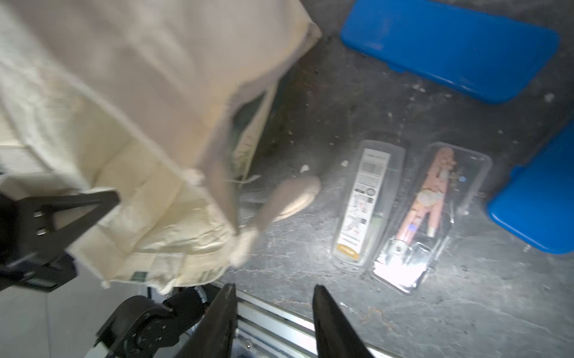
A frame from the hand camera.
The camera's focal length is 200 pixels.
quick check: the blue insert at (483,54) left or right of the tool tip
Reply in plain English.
right
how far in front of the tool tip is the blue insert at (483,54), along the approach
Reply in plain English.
Around 123 millimetres to go.
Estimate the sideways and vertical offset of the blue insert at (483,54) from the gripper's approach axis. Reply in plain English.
Move the gripper 161 millimetres to the right and 100 millimetres up.
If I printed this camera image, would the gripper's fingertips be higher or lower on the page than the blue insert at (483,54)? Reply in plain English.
In the camera image, the gripper's fingertips appear lower than the blue insert at (483,54).
